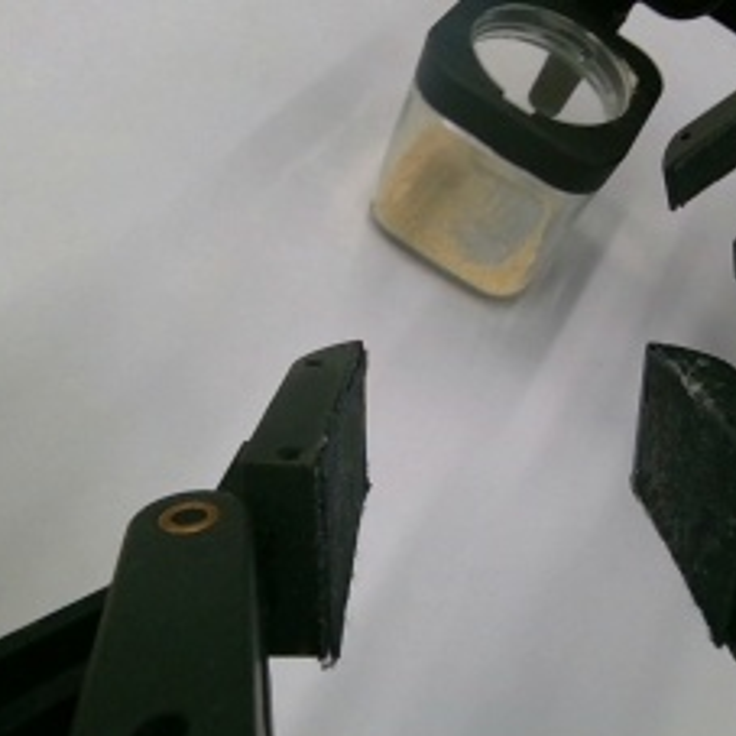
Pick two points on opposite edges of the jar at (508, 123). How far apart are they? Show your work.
Real size ~ 6.7 cm
Opposite edges: (418, 65), (601, 183)
Apparent size = sqrt((601 - 418)**2 + (183 - 65)**2) = 218 px
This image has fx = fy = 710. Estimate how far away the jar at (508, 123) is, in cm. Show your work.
Depth = focal length * real size / apparent size = 710 * 6.7 / 218 = 21.8 cm
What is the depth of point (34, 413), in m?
0.210
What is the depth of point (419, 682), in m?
0.211
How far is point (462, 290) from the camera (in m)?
0.281
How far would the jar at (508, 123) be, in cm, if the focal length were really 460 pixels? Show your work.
Depth = focal length * real size / apparent size = 460 * 6.7 / 218 = 14.1 cm
